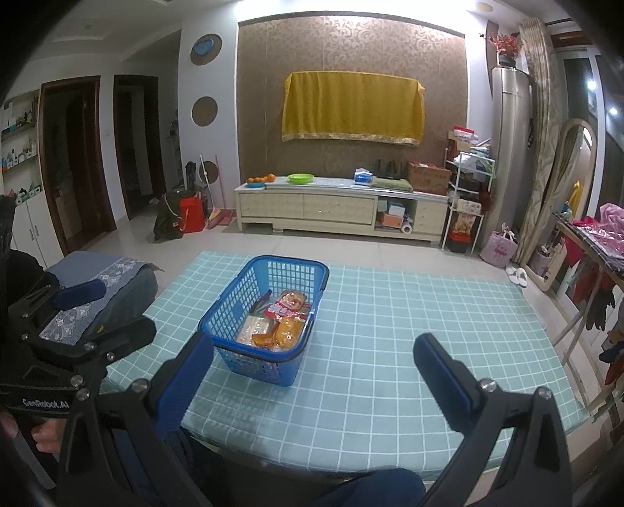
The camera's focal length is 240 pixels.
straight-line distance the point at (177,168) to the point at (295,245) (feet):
8
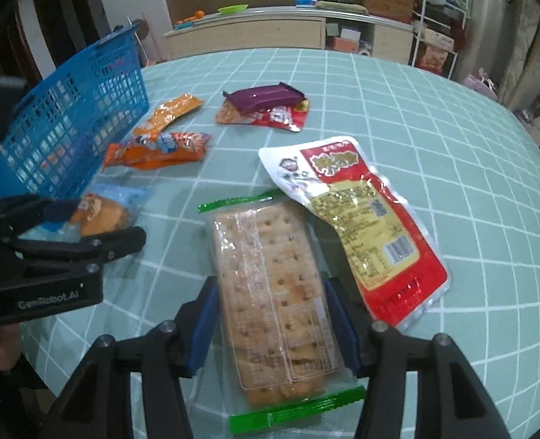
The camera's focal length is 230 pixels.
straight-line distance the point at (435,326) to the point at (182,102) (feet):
1
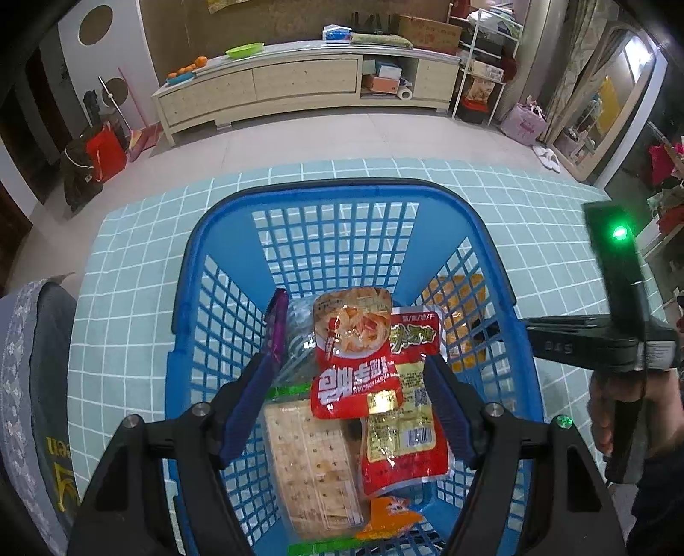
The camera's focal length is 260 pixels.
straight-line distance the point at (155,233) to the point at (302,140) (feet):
3
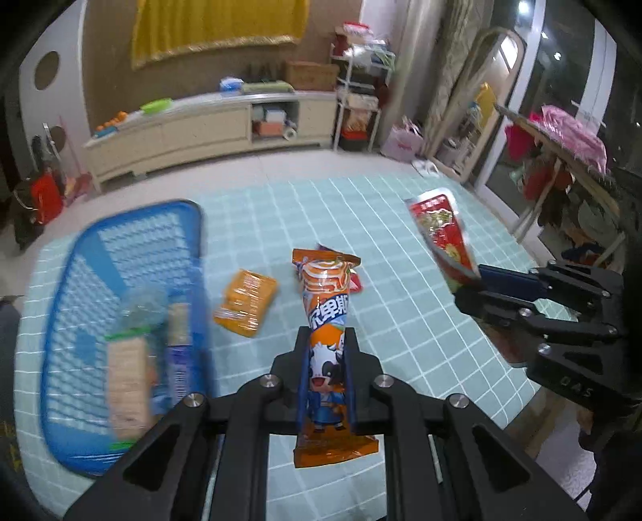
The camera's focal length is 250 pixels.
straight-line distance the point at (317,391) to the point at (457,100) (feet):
7
